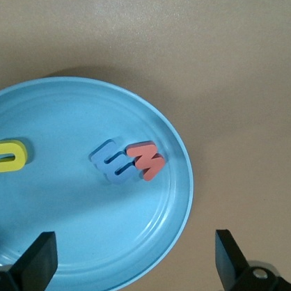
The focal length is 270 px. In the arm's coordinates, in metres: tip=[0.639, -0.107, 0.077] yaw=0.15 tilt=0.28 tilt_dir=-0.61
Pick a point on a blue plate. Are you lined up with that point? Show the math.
Blue plate: at (69, 86)
Going straight down, the gripper lands at: (123, 180)
Offset right in the picture ~ -0.035 m
Offset up in the picture ~ 0.082 m
Picture right, in the arm's axes = (cos(yaw), sin(yaw)) = (cos(0.15), sin(0.15)) = (0.989, 0.149)
Picture up, in the arm's axes = (-sin(yaw), cos(yaw)) = (-0.149, 0.989)
Move = offset right * picture right + offset up * picture up = -0.035 * (0.989, 0.149) + 0.082 * (-0.149, 0.989) = (-0.047, 0.076) m
New position = tip + move = (0.639, -0.107) + (-0.047, 0.076) = (0.592, -0.031) m
Length of the move = sqrt((-0.047)**2 + 0.076**2) = 0.089 m
Lined up (within 0.02 m)? 0.089 >= 0.02, so no
